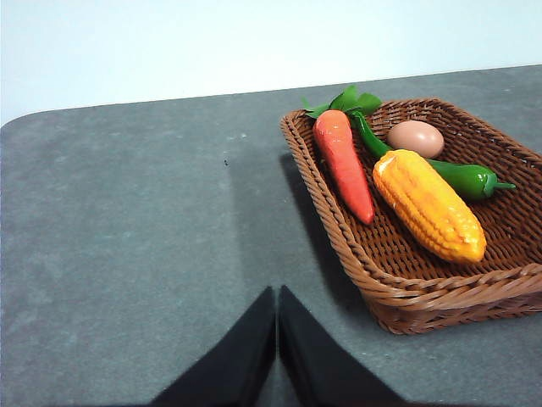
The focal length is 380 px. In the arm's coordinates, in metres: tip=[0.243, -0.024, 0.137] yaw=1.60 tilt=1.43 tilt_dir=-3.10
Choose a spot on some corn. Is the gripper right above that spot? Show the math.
Corn: at (429, 204)
Spot straight below the gripper: below the picture
Offset right in the picture ≈ 0.107 m
Offset up in the picture ≈ 0.158 m
Picture right, in the arm's axes = (cos(yaw), sin(yaw)) = (cos(1.60), sin(1.60)) = (-0.029, 1.000)
Picture up, in the arm's axes = (-sin(yaw), cos(yaw)) = (-1.000, -0.029)
Move = offset right × picture right + offset up × picture up = 0.107 × (-0.029, 1.000) + 0.158 × (-1.000, -0.029) = (-0.161, 0.102) m
New position = tip + move = (0.243, -0.024) + (-0.161, 0.102) = (0.082, 0.078) m
Length of the move = √((-0.161)² + 0.102²) = 0.191 m
Lined up (within 0.02 m)? 0.191 ≥ 0.02, so no
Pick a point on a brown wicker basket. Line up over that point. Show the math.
Brown wicker basket: at (340, 228)
Spot straight below the gripper: below the picture
Offset right in the picture ≈ 0.035 m
Offset up in the picture ≈ 0.117 m
Picture right, in the arm's axes = (cos(yaw), sin(yaw)) = (cos(1.60), sin(1.60)) = (-0.029, 1.000)
Picture up, in the arm's axes = (-sin(yaw), cos(yaw)) = (-1.000, -0.029)
Move = offset right × picture right + offset up × picture up = 0.035 × (-0.029, 1.000) + 0.117 × (-1.000, -0.029) = (-0.118, 0.032) m
New position = tip + move = (0.243, -0.024) + (-0.118, 0.032) = (0.125, 0.008) m
Length of the move = √((-0.118)² + 0.032²) = 0.122 m
Lined up before moving (within 0.02 m)? 0.122 ≥ 0.02, so no
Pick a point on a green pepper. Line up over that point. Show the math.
Green pepper: at (457, 176)
Spot straight below the gripper: below the picture
Offset right in the picture ≈ 0.154 m
Offset up in the picture ≈ 0.221 m
Picture right, in the arm's axes = (cos(yaw), sin(yaw)) = (cos(1.60), sin(1.60)) = (-0.029, 1.000)
Picture up, in the arm's axes = (-sin(yaw), cos(yaw)) = (-1.000, -0.029)
Move = offset right × picture right + offset up × picture up = 0.154 × (-0.029, 1.000) + 0.221 × (-1.000, -0.029) = (-0.225, 0.148) m
New position = tip + move = (0.243, -0.024) + (-0.225, 0.148) = (0.018, 0.124) m
Length of the move = √((-0.225)² + 0.148²) = 0.269 m
Lined up before moving (within 0.02 m)? 0.269 ≥ 0.02, so no
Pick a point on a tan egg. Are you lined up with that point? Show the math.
Tan egg: at (416, 138)
Spot straight below the gripper: below the picture
Offset right in the picture ≈ 0.140 m
Offset up in the picture ≈ 0.295 m
Picture right, in the arm's axes = (cos(yaw), sin(yaw)) = (cos(1.60), sin(1.60)) = (-0.029, 1.000)
Picture up, in the arm's axes = (-sin(yaw), cos(yaw)) = (-1.000, -0.029)
Move = offset right × picture right + offset up × picture up = 0.140 × (-0.029, 1.000) + 0.295 × (-1.000, -0.029) = (-0.299, 0.131) m
New position = tip + move = (0.243, -0.024) + (-0.299, 0.131) = (-0.056, 0.107) m
Length of the move = √((-0.299)² + 0.131²) = 0.326 m
Lined up (within 0.02 m)? 0.326 ≥ 0.02, so no
